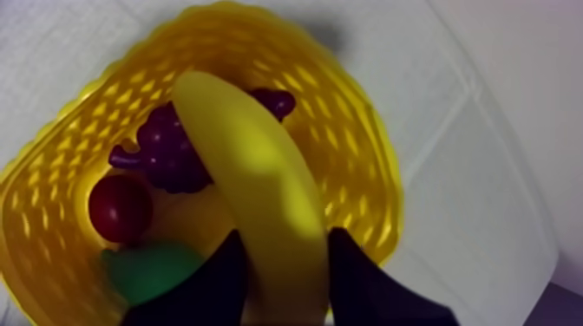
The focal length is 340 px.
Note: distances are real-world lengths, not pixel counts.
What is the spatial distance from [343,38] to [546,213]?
41.1 centimetres

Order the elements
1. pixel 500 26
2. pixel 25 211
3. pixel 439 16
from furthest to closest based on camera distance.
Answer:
pixel 439 16 > pixel 500 26 > pixel 25 211

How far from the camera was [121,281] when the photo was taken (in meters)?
0.19

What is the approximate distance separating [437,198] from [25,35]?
395 millimetres

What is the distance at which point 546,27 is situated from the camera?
0.22 meters

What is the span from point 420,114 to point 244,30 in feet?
0.67

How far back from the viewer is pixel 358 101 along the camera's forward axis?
16.5 cm

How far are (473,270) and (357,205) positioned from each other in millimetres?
262

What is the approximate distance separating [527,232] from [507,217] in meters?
0.07

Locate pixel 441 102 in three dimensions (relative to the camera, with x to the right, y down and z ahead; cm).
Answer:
(13.5, -5.9, 30.2)

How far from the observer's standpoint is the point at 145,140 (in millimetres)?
184

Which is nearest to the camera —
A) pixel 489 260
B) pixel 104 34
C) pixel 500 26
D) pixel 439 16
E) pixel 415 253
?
pixel 104 34

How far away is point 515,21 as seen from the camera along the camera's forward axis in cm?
23.8

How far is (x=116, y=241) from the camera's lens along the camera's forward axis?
0.20m

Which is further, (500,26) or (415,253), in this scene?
(415,253)

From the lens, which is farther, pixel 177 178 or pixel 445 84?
pixel 445 84

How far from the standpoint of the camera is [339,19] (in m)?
0.26

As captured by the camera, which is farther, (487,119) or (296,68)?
(487,119)

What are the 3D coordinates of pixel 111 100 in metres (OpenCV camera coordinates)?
(-0.096, -0.032, 0.149)

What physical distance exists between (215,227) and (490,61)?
0.30 meters

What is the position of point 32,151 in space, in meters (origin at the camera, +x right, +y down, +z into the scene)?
(-0.126, -0.006, 0.121)

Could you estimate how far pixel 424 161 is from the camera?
30.7cm

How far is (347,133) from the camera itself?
0.19 metres
